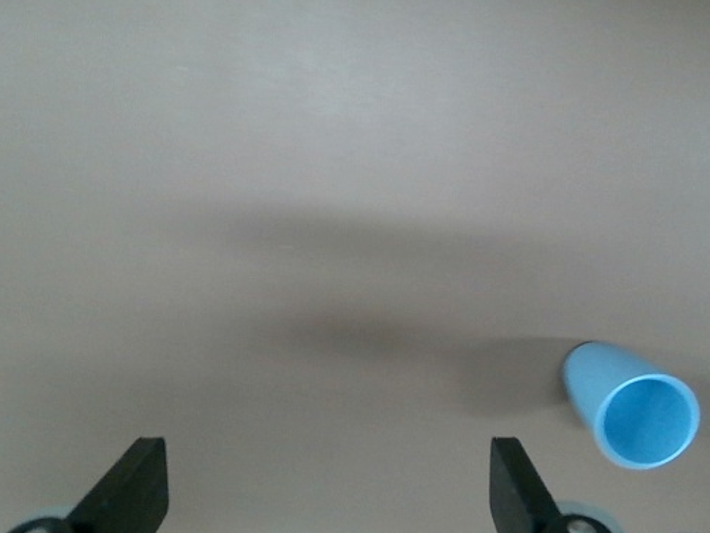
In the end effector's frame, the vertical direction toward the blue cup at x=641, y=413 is down.
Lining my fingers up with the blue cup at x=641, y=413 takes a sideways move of 0.25 metres right.
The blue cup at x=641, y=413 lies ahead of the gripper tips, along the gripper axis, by 0.30 metres.
